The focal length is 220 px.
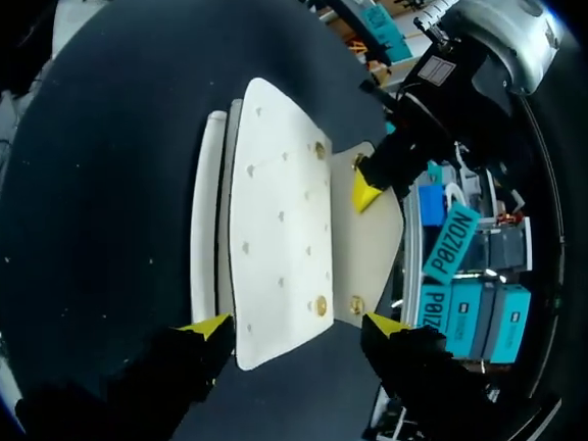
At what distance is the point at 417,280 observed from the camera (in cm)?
83.2

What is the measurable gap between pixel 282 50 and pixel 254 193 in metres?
0.292

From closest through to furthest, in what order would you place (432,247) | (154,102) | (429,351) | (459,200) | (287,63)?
(429,351)
(154,102)
(287,63)
(432,247)
(459,200)

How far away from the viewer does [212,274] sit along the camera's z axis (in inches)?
6.41

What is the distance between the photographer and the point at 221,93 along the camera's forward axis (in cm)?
19.5

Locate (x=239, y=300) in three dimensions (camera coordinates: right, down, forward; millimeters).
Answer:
(-34, 49, 124)

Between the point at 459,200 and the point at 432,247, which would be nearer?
the point at 432,247

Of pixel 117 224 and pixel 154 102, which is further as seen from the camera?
pixel 154 102

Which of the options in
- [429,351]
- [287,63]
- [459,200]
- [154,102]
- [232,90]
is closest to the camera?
[429,351]

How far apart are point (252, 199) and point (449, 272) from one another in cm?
95.5

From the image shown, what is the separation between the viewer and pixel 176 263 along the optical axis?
15.5cm

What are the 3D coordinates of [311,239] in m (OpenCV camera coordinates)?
(0.016, 0.017, 0.192)

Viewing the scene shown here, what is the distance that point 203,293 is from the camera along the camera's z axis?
0.158 m

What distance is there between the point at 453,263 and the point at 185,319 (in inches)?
38.56

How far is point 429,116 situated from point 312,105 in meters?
0.233

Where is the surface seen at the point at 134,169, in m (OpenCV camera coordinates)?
(-0.126, -0.042, 0.134)

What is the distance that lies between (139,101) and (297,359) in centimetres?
33.9

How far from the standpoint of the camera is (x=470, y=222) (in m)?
0.698

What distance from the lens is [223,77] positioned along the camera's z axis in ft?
0.645

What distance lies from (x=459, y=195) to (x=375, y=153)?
131.3 centimetres

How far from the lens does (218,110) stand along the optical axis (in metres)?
0.193

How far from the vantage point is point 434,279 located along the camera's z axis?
0.823m

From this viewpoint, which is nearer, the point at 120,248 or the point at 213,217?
the point at 120,248
